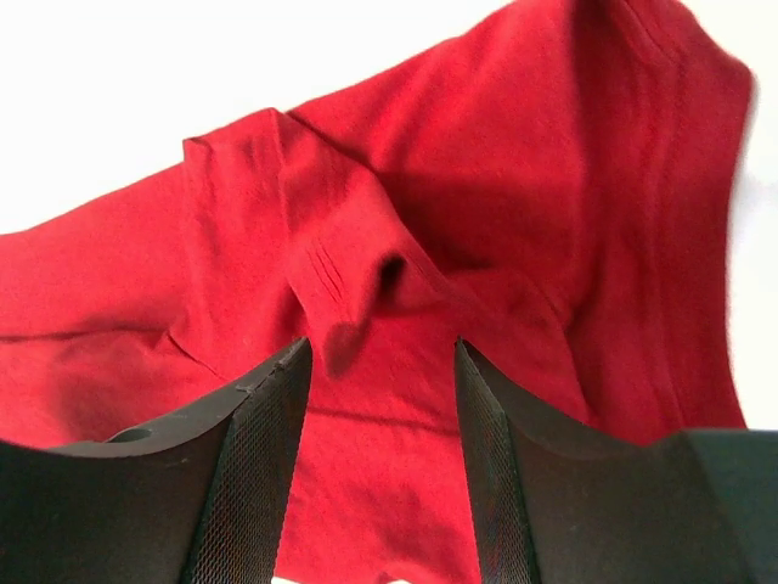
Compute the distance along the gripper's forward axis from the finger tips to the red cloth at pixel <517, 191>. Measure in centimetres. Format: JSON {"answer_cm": 4.8}
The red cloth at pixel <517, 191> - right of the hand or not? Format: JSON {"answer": true}
